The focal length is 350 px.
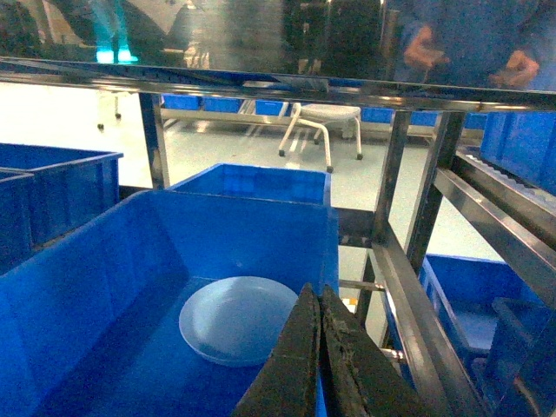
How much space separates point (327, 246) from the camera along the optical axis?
0.434 metres

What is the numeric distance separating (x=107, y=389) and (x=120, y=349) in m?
0.063

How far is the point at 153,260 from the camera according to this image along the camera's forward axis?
611 mm

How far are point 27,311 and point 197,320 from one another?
22.6 cm

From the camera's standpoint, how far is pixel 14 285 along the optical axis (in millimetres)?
339

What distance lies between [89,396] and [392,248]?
690 mm

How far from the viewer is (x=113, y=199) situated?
1066 millimetres

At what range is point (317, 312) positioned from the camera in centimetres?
8.5

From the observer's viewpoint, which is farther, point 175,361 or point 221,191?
point 221,191

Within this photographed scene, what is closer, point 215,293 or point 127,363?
point 127,363

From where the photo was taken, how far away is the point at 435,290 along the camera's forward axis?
101.3cm

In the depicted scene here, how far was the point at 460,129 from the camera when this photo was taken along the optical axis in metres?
0.808

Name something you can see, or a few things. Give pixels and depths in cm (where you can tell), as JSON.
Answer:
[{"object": "steel tier", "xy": [261, 82]}, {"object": "tray", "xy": [233, 319], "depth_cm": 53.6}]

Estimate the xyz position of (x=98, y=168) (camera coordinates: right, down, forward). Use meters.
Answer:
(-0.518, -0.132, 0.978)

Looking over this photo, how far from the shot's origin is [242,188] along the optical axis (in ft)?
3.387

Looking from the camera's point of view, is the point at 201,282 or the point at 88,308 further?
the point at 201,282

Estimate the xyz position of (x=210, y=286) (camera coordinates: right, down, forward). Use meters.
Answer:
(-0.120, 0.117, 0.580)

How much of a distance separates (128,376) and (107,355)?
0.162 ft
